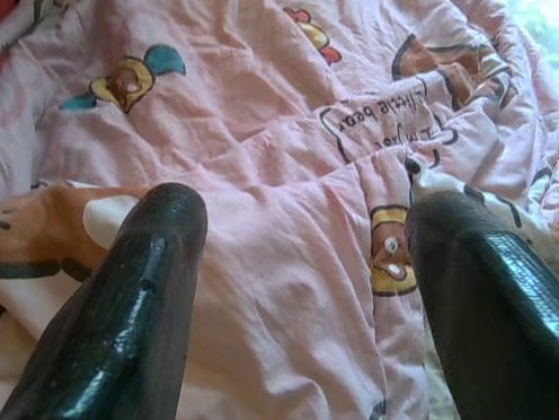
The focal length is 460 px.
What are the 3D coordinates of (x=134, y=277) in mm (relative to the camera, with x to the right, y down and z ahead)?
(-21, 10, 66)

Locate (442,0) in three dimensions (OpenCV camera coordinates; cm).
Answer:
(25.3, -32.4, 69.0)

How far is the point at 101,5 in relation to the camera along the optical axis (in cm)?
52.2

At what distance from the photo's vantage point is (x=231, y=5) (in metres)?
0.596

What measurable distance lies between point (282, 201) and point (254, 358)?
0.363ft

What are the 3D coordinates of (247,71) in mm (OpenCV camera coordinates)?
(-37, -159, 518)

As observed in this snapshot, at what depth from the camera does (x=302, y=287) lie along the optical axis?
0.311 meters

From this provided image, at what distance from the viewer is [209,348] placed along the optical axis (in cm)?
27.6

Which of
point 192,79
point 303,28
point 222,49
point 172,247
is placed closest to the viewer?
point 172,247

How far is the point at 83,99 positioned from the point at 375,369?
375 mm

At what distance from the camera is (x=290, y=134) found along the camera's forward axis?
0.439 m

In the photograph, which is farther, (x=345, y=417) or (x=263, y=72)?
(x=263, y=72)

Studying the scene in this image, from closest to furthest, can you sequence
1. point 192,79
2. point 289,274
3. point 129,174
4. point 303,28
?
1. point 289,274
2. point 129,174
3. point 192,79
4. point 303,28

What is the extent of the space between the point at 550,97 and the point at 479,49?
11.2 cm

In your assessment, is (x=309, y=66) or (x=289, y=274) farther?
(x=309, y=66)

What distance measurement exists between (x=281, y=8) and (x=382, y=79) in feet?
0.601

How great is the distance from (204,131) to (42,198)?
204 mm

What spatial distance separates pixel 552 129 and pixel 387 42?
0.241 m

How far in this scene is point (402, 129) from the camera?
466mm

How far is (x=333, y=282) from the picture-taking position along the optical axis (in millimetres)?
324

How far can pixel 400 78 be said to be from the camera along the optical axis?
0.582m

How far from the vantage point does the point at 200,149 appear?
17.13 inches

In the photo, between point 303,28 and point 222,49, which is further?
point 303,28
